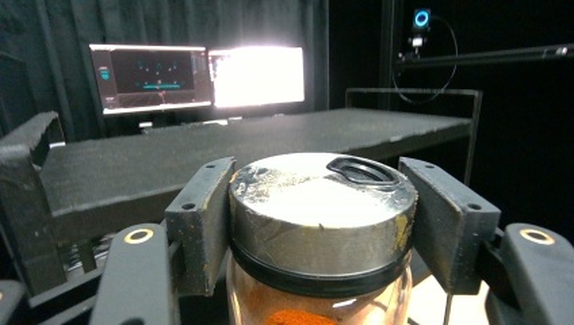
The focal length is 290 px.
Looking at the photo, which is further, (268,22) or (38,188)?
(268,22)

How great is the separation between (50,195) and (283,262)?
11.8 cm

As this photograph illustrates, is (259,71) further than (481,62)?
Yes

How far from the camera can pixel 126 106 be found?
147.7cm

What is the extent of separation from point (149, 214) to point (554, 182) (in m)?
1.26

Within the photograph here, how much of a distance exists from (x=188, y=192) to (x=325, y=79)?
231.0cm

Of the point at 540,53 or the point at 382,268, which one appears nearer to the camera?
the point at 382,268

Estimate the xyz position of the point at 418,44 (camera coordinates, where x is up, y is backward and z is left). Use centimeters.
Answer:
(53.7, -131.7, -59.4)

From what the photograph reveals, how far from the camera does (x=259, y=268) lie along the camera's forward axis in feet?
0.24

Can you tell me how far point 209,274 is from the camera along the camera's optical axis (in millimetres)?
75

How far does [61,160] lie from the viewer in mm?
192

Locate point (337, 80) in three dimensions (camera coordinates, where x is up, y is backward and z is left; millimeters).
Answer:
(447, -1592, -274)

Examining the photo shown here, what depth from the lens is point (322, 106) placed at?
2.30m

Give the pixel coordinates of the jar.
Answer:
(322, 224)

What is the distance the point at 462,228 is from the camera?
7.1cm

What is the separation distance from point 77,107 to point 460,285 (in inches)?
77.62

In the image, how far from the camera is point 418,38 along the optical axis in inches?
51.66

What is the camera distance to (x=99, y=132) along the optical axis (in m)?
1.68
